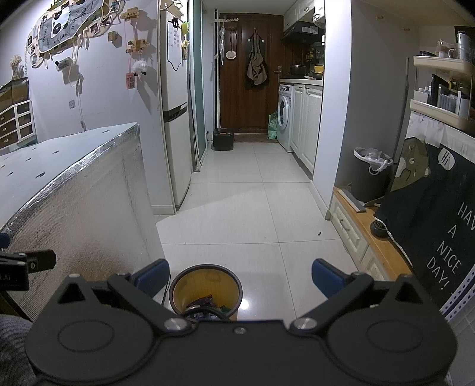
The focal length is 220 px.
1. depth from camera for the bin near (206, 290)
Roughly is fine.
Approximately 0.8 m.
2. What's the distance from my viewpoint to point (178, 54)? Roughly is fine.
It's roughly 1.2 m from the lens.
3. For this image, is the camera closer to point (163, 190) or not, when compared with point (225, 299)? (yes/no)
No.
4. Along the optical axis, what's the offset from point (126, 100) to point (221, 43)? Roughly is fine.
It's 1.3 m farther away.
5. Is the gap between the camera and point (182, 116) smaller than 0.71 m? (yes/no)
No.
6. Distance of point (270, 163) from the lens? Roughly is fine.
The depth is 2.3 m.
